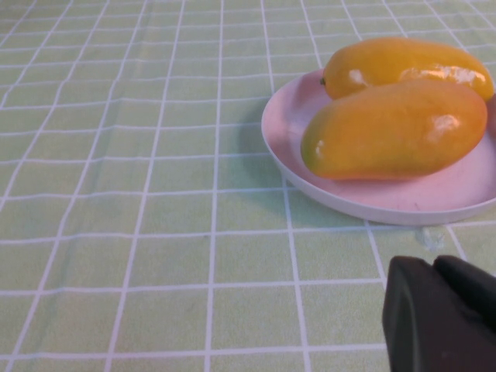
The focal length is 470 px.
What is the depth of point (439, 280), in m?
0.097
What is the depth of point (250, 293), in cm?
25.4
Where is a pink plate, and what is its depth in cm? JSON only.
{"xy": [450, 195], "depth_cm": 30.1}
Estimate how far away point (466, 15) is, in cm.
50.2
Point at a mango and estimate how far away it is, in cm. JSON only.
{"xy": [407, 129], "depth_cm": 27.4}
